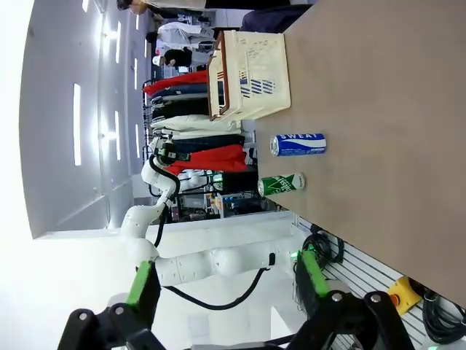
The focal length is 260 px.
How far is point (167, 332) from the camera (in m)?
1.96
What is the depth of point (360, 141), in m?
0.49
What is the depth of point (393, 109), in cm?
38.3
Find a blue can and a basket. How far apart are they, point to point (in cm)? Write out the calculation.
Blue can: pixel (290, 144), depth: about 60.2 cm
Basket: pixel (248, 61), depth: about 73.6 cm
Gap across the image: about 28.6 cm
Depth gap = 73.6 - 60.2 = 13.4 cm
Distance = sqrt(gap across the image^2 + depth gap^2) = sqrt(28.6^2 + 13.4^2) = 31.6 cm
